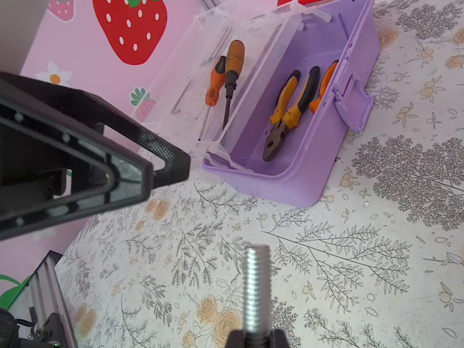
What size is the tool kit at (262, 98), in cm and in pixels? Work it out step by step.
Actual span ≈ 27.5 cm
Opposite edges: (214, 174), (323, 3)
Span in pixels = √((323 − 214)² + (174 − 3)²) = 203 px
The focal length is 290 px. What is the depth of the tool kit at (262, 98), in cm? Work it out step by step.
Depth = focal length × actual span ÷ span in pixels = 290 × 27.5 ÷ 203 = 39.3 cm
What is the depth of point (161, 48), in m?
0.745
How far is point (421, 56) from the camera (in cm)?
35.2
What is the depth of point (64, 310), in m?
0.526
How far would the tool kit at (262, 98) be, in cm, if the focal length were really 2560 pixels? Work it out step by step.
Depth = focal length × actual span ÷ span in pixels = 2560 × 27.5 ÷ 203 = 346.8 cm
